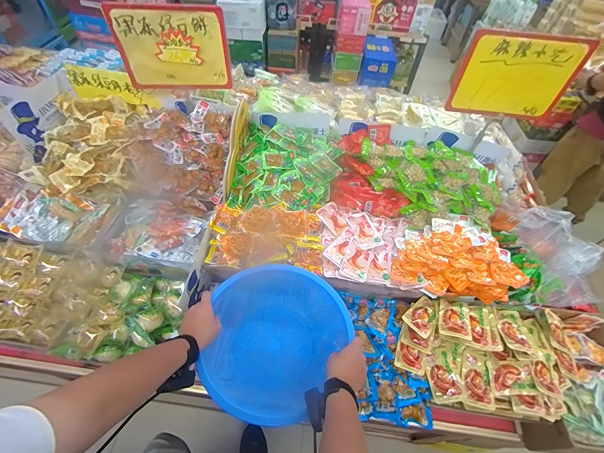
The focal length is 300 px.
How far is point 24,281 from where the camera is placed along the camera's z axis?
0.753 meters

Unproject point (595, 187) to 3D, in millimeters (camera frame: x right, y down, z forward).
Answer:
(1795, -240, 1814)

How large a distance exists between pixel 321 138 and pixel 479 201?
528mm

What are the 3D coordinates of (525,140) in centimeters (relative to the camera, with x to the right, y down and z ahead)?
(155.1, -59.7, 205.8)

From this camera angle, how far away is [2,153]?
99.0 centimetres

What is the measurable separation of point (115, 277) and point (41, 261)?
0.184m

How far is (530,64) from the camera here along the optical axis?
2.587 feet

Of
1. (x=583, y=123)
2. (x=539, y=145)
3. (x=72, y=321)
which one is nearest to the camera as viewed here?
(x=72, y=321)

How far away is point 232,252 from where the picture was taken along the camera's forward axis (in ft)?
2.607

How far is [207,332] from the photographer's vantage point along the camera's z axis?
612mm

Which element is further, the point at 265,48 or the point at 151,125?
the point at 265,48

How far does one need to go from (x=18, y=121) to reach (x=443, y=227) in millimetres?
1251

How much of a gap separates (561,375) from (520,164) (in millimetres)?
815

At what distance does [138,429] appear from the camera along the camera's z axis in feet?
3.940

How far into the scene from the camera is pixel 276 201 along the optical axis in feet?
2.910

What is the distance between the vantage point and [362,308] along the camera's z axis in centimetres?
80.9

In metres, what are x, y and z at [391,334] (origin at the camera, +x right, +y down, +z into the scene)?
(0.228, 0.276, 0.758)

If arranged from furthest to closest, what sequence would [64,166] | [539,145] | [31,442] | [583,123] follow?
[539,145] → [583,123] → [64,166] → [31,442]

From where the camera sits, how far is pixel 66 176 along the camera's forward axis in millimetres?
882

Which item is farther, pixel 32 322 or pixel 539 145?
pixel 539 145

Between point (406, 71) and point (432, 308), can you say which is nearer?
point (432, 308)

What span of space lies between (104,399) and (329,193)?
709mm
